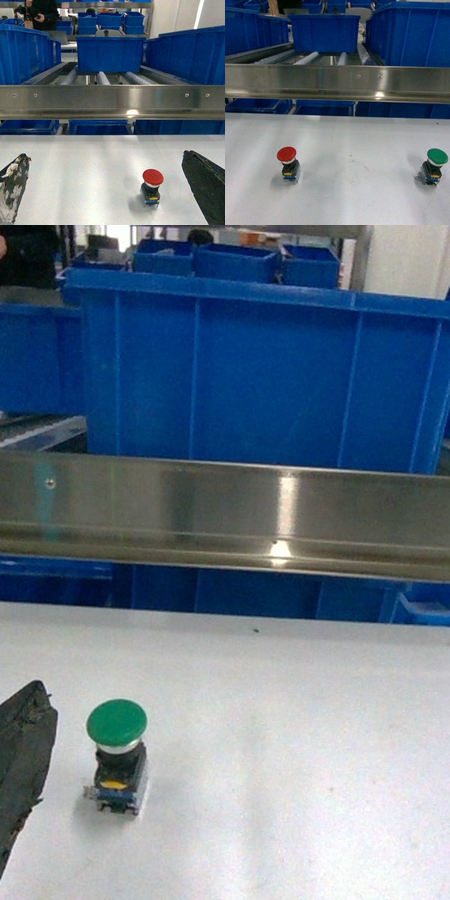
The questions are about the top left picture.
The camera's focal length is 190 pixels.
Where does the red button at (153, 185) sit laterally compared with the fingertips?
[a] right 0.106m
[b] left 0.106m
a
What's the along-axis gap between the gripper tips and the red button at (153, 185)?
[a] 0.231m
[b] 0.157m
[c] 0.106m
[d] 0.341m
b
